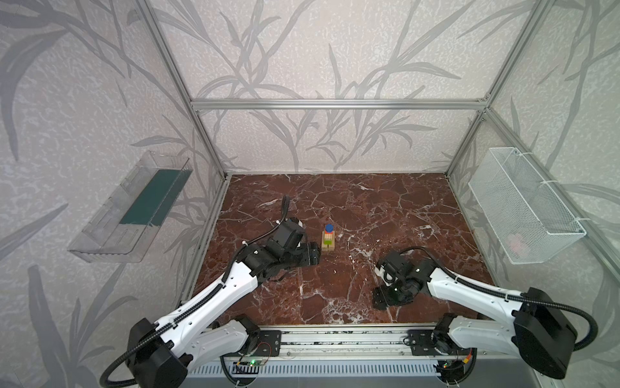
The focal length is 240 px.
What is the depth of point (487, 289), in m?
0.49
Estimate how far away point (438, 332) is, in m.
0.67
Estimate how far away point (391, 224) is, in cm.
105.3
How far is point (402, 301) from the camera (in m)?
0.72
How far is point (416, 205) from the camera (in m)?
1.12
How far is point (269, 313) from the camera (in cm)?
81.3
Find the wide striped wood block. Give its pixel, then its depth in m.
(328, 236), 0.922 m
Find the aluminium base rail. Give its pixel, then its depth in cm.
(362, 343), 76.5 cm
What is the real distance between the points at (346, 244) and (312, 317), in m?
0.30
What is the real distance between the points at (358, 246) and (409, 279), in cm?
36.5
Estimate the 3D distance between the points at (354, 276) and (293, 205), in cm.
42.6
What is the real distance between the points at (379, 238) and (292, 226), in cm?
51.6
